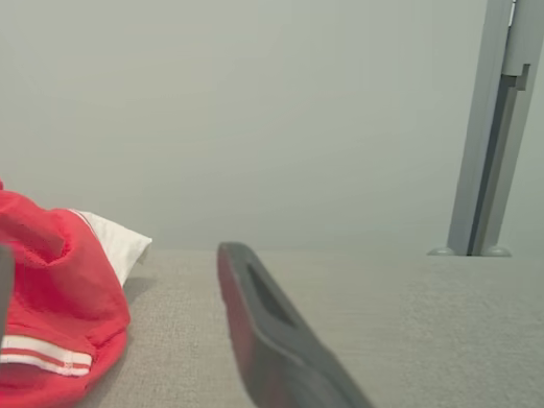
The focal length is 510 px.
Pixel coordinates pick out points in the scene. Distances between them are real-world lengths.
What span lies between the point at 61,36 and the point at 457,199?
2.082 ft

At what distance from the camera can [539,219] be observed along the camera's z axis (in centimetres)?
85.9

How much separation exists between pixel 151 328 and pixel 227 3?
519 mm

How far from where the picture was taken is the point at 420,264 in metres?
0.512

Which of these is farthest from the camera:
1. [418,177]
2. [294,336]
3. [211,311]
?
[418,177]

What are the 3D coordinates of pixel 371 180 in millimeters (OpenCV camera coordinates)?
(139, -34, 825)

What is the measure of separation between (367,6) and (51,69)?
45.9 centimetres

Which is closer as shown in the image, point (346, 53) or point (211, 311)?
point (211, 311)

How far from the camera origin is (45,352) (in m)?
0.269

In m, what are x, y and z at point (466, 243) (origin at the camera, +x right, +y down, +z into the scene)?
(0.280, 0.061, 0.871)

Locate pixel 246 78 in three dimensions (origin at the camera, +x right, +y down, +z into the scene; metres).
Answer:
(-0.038, -0.181, 0.768)

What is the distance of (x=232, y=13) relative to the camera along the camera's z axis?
73.6 centimetres

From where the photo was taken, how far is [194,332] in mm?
372

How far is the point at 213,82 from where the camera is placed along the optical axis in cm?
76.8

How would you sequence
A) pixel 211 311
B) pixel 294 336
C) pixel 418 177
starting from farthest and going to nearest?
1. pixel 418 177
2. pixel 211 311
3. pixel 294 336

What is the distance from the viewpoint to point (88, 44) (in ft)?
2.434

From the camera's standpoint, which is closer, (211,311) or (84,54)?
(211,311)

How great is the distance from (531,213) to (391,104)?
0.262 meters

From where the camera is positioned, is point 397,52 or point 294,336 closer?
point 294,336

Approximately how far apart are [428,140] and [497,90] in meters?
0.104

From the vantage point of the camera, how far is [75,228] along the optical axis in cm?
31.2

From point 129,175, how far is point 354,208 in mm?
351

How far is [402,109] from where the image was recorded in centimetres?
79.0
